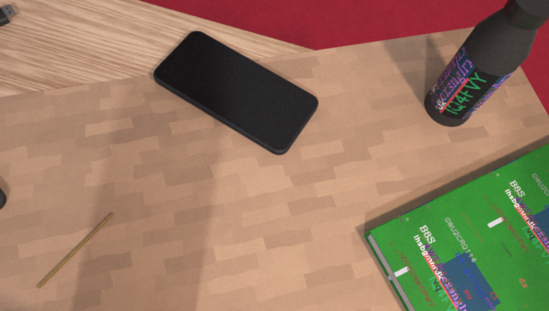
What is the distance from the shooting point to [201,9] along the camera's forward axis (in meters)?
1.412

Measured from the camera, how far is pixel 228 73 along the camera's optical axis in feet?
1.352

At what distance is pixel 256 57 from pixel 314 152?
0.117 metres

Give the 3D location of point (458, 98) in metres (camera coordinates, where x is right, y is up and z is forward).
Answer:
(0.159, 0.050, 0.378)

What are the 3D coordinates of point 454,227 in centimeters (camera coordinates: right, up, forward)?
(14.7, -5.8, 35.6)

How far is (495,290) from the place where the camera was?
1.105 ft

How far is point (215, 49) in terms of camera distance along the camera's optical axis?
1.387 ft

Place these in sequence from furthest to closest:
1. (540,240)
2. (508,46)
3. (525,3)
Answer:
(540,240)
(508,46)
(525,3)

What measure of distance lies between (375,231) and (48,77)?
32.5cm

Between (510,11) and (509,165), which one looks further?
(509,165)

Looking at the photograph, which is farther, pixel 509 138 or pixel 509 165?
pixel 509 138

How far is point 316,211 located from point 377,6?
1279 mm

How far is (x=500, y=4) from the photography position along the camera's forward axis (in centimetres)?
153.2

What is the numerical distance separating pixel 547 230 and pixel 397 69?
0.647 feet

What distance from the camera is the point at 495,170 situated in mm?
383

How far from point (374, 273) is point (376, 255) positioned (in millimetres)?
14

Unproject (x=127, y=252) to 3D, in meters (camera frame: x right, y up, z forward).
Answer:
(-0.115, -0.076, 0.343)

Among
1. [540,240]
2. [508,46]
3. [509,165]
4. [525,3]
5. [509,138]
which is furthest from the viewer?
[509,138]

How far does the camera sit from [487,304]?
33.2cm

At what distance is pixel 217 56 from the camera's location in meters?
0.419

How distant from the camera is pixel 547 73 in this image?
55.79 inches

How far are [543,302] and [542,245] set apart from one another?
0.046 metres

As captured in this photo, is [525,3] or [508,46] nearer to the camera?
[525,3]
